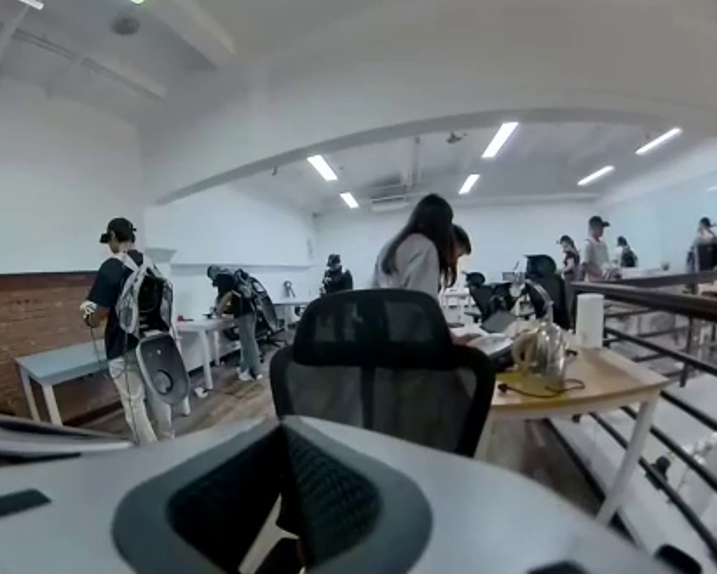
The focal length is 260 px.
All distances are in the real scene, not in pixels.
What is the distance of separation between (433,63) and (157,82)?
2.44 metres

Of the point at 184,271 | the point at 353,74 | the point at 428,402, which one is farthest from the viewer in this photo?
the point at 184,271

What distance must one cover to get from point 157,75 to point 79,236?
1.70 m

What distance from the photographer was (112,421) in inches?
59.83

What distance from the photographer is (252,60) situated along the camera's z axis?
1.68 metres

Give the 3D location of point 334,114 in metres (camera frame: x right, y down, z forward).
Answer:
(-0.115, -1.200, 1.663)

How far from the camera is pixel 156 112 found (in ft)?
6.12

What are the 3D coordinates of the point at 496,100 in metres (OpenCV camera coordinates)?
(0.959, -1.178, 1.516)

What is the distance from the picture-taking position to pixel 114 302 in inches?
41.45

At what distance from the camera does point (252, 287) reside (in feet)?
9.10

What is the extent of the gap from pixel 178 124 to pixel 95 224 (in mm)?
1228

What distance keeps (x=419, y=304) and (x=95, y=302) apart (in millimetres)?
1601

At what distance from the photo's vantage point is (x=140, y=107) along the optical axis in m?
1.75

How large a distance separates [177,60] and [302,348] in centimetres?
274.6

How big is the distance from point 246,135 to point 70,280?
1.96m

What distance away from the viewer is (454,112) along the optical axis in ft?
5.13

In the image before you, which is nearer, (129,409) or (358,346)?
(358,346)

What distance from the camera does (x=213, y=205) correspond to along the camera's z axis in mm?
3060

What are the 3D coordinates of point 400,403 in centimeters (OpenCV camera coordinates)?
(10.2, 26.1, 58.7)

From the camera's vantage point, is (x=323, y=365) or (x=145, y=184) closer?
(x=323, y=365)

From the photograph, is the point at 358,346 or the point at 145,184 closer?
the point at 358,346

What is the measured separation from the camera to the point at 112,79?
126.6cm

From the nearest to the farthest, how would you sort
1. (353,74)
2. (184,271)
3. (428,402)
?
(428,402)
(353,74)
(184,271)
